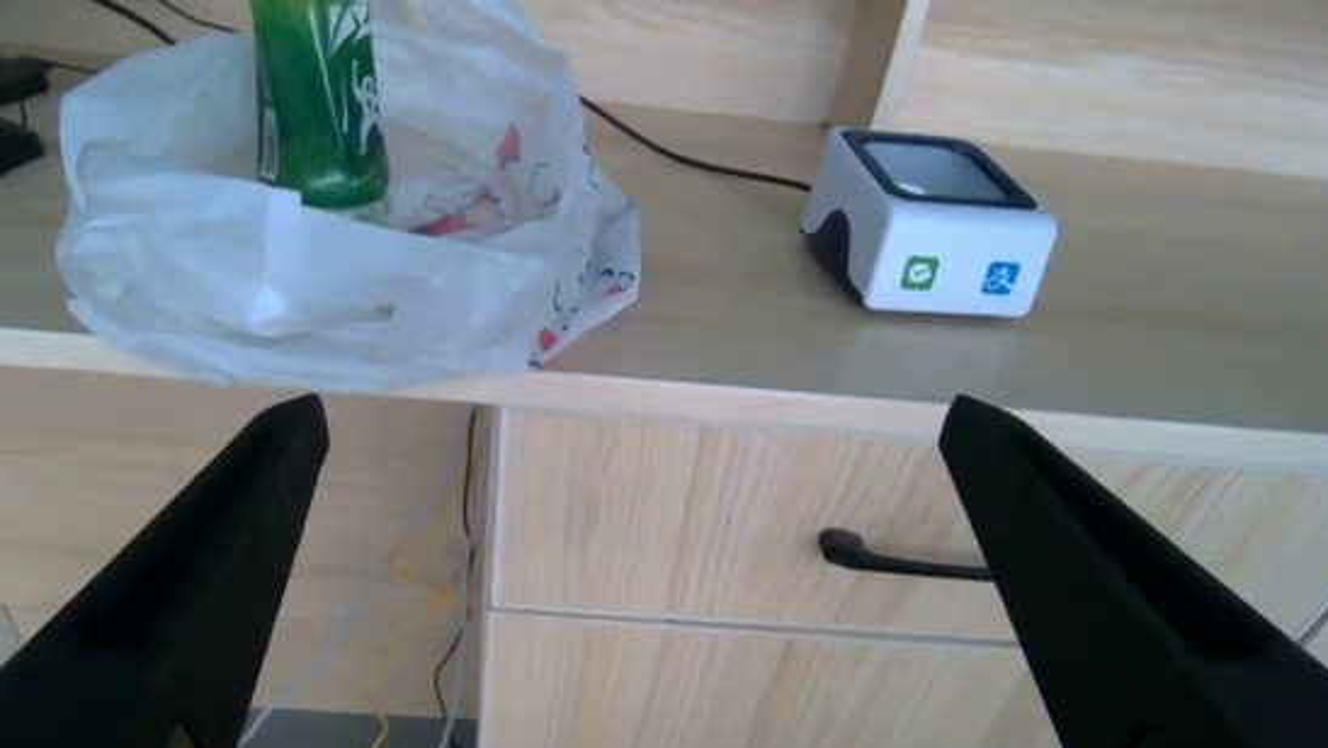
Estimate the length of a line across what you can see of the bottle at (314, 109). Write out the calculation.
True size: about 5.8 cm
Opposite edges: (260, 112), (379, 107)
Size in the image = sqrt((379 - 260)^2 + (112 - 107)^2) = 119 px
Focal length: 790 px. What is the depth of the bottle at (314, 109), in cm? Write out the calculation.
Distance from the camera = focal length * true size / size in the image = 790 * 5.8 / 119 = 38.5 cm
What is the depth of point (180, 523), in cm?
9.4
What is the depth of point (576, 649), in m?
0.40
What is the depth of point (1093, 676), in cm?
9.2
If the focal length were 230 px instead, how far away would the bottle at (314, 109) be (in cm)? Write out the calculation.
Distance from the camera = focal length * true size / size in the image = 230 * 5.8 / 119 = 11.2 cm
